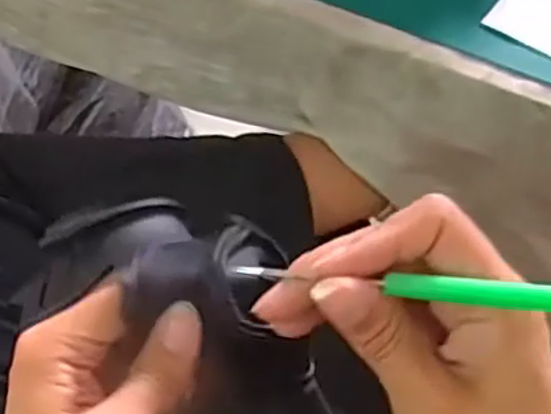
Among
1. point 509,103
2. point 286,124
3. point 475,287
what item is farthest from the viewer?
point 286,124

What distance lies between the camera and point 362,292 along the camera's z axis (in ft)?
0.864

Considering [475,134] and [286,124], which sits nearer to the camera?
[475,134]

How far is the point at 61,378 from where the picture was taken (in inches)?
10.86

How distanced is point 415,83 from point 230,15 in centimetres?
14.9

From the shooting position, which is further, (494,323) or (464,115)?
(464,115)

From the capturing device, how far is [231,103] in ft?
2.331

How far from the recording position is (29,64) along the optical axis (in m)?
1.142

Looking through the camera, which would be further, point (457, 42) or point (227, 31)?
point (227, 31)

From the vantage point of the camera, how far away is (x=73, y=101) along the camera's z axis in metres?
1.171

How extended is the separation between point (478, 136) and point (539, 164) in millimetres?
44

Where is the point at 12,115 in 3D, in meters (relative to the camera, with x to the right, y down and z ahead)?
(-0.367, -0.127, 1.082)

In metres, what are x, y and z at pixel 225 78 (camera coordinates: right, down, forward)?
(-0.046, -0.116, 0.706)

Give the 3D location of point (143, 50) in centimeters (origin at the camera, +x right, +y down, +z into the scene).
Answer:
(-12.3, -14.5, 72.1)

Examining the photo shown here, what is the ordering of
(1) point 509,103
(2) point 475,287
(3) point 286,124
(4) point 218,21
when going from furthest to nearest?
(3) point 286,124, (4) point 218,21, (1) point 509,103, (2) point 475,287

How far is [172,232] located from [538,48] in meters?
0.308

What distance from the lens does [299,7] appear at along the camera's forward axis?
21.72 inches

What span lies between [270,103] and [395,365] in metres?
0.449

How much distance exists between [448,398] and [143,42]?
533 millimetres

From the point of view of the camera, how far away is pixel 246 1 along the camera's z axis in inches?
22.43

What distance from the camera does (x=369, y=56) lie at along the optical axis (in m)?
0.544

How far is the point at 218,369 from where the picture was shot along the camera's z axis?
501mm

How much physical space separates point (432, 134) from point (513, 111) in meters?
0.076
